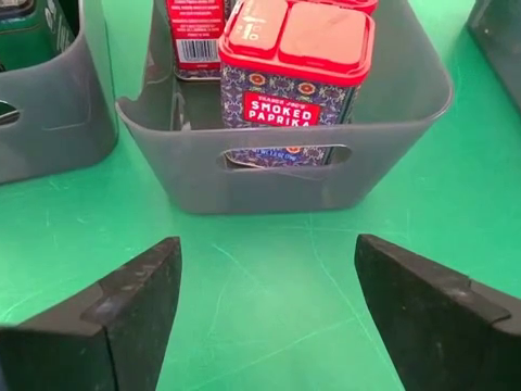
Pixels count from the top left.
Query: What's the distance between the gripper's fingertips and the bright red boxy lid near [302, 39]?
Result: 10 cm.
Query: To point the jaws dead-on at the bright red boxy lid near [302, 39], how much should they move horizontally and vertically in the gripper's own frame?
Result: Right: 2 cm, then up: 7 cm.
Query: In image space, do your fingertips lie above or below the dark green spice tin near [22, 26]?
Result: Below.
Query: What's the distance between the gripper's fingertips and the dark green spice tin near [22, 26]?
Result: 18 cm.
